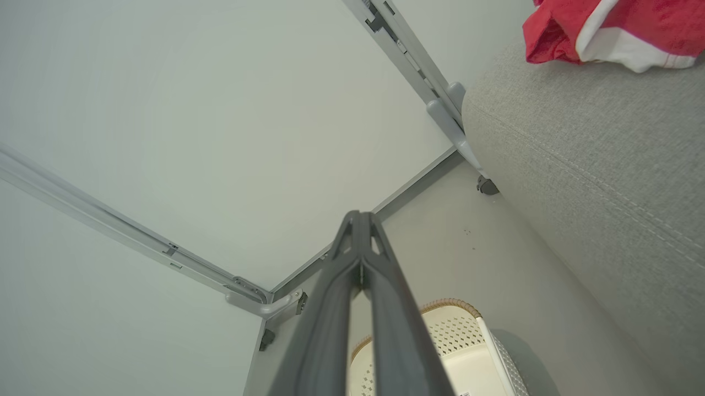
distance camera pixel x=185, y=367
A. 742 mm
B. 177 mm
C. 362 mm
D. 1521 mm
A. 742 mm

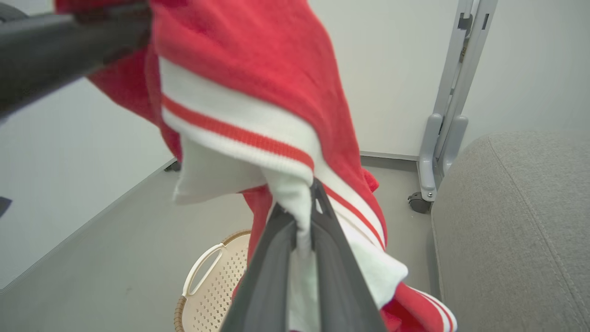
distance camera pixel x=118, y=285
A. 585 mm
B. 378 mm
A. 585 mm

